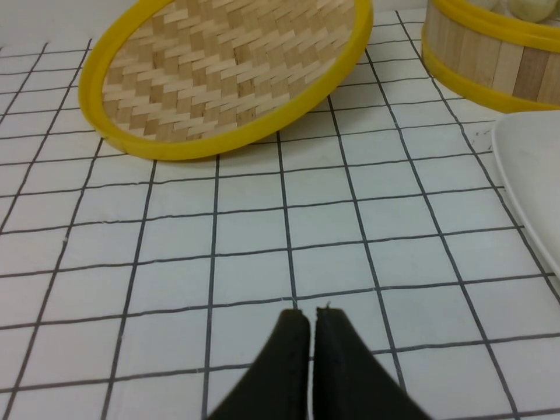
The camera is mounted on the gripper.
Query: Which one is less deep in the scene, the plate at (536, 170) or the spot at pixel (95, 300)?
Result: the spot at pixel (95, 300)
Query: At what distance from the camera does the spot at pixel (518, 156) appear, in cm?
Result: roughly 35.4 cm
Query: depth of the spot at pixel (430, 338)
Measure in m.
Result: roughly 0.267 m
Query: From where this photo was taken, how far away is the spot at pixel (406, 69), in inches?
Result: roughly 19.0 in
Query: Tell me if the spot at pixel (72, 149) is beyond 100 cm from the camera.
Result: no
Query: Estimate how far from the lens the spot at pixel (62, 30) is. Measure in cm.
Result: roughly 57.9 cm
